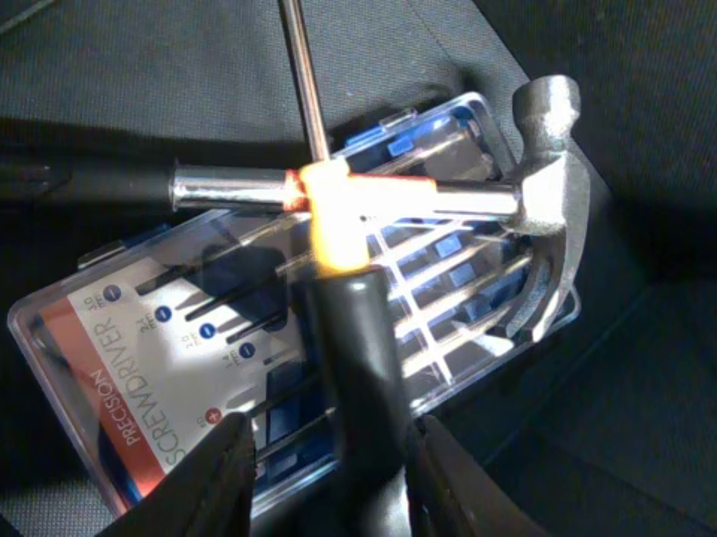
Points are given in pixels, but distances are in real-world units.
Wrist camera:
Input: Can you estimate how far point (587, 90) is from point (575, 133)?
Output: 17 mm.
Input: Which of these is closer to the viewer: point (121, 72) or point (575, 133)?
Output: Point (121, 72).
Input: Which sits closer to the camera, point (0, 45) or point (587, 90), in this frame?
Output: Point (0, 45).
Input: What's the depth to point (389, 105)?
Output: 144 mm.
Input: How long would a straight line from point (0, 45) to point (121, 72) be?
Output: 29 mm.
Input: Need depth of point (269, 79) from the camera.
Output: 134 mm.
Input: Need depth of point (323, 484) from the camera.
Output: 131 mm.
